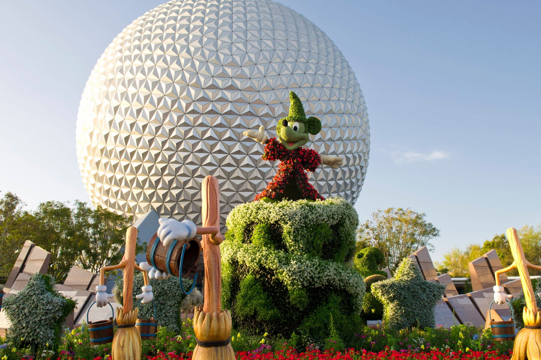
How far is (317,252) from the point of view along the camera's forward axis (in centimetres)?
751

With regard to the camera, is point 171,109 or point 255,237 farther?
point 171,109

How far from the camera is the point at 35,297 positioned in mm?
6711

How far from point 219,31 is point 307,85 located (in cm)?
499

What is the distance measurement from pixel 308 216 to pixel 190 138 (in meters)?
11.2

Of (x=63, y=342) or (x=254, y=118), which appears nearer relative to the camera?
(x=63, y=342)

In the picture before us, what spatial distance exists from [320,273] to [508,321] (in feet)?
10.3

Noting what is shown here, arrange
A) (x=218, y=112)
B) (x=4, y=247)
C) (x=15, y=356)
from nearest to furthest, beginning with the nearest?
1. (x=15, y=356)
2. (x=218, y=112)
3. (x=4, y=247)

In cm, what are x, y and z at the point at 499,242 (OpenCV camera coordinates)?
(2052, 562, 3460)

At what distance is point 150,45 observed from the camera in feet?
63.0

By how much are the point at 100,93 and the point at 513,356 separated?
1973cm

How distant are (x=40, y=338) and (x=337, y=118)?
1579cm

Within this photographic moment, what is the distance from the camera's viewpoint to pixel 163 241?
10.1 ft

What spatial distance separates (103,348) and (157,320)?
1.64 metres

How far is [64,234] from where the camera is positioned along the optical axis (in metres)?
19.3

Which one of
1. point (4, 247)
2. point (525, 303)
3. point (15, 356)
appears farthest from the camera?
point (4, 247)

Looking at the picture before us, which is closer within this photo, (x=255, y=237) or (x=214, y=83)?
(x=255, y=237)

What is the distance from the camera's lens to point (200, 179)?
18.1 metres

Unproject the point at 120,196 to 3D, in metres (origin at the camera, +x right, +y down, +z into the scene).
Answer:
(-7.46, 0.80, 19.59)

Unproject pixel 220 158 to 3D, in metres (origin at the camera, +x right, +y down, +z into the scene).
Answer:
(-2.21, -0.95, 17.46)

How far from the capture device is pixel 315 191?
8.96 meters

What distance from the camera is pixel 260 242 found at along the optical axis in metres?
7.61

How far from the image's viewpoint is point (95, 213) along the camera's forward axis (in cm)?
1942
